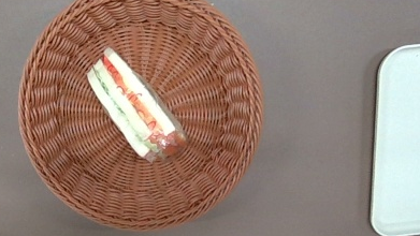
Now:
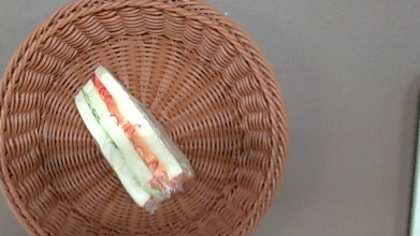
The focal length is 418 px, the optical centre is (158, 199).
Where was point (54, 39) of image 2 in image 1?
[71, 25]
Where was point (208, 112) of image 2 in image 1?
[198, 86]
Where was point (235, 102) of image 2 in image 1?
[220, 78]
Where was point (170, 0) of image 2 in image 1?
out of view
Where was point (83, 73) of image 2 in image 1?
[93, 54]
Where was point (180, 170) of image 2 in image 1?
[174, 128]
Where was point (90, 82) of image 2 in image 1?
[100, 61]
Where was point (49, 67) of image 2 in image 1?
[66, 48]
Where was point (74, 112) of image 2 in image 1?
[86, 86]
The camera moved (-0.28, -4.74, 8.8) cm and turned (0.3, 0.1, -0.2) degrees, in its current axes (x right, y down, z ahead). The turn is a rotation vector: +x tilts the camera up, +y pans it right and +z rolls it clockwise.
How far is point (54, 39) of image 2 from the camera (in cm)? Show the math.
Match in image 1: (71, 25)
Lens distortion: small
Corrected for the turn = (71, 25) rotated by (-0.3, -0.1, 0.2) degrees = (71, 27)
Shift in x = 71 - 54 = 17 px
Pixels from centre = 71 - 158 = -87 px
Depth = (focal length * move right - pixels from centre * move ahead) / shift = (418 * (-0.28) - (-87) * 8.8) / 17 = (-117.04 - (-765.6)) / 17 = 648.56 / 17 = 38.2 cm
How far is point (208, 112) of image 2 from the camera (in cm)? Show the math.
Match in image 1: (198, 86)
Lens distortion: small
Corrected for the turn = (198, 86) rotated by (-0.3, -0.1, 0.2) degrees = (198, 89)
Shift in y = 89 - 112 = -23 px
Pixels from centre = 89 - 199 = -110 px
Depth = (focal length * move down - pixels from centre * move ahead) / shift = (418 * (-4.74) - (-110) * 8.8) / (-23) = (-1981.32 - (-968)) / (-23) = -1013.32 / (-23) = 44.1 cm
